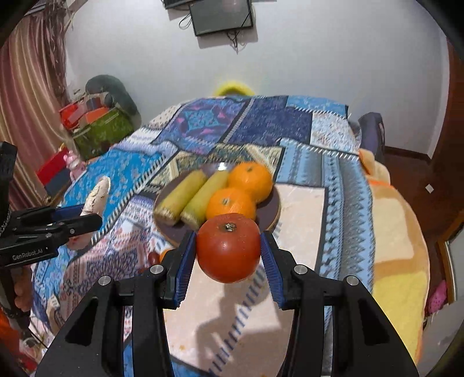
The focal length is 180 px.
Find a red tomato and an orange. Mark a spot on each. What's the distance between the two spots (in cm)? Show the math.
Red tomato: pixel (228, 240), depth: about 10.4 cm
Orange: pixel (250, 177), depth: about 24.6 cm
Gap across the image: about 5.9 cm
Depth gap = 24.6 - 10.4 = 14.2 cm
Total distance = sqrt(gap across the image^2 + depth gap^2) = sqrt(5.9^2 + 14.2^2) = 15.4 cm
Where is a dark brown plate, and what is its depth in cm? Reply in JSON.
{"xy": [268, 211], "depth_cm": 24.7}
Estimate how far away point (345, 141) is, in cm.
34.1
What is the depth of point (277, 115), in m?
0.442
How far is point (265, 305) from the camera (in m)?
0.166
